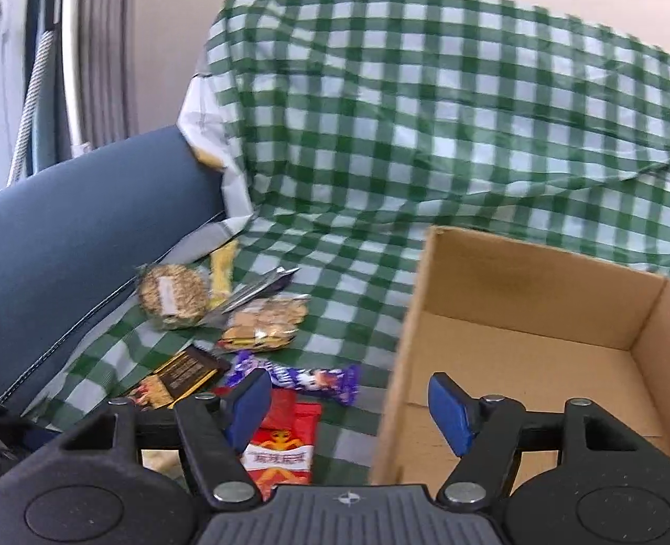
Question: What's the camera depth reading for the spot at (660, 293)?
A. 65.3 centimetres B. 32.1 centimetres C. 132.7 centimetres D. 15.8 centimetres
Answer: B. 32.1 centimetres

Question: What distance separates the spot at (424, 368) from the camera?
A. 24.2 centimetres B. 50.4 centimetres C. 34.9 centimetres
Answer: C. 34.9 centimetres

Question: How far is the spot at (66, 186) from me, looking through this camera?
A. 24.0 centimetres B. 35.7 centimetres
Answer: B. 35.7 centimetres

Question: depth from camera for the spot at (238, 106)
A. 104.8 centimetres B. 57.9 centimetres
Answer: B. 57.9 centimetres

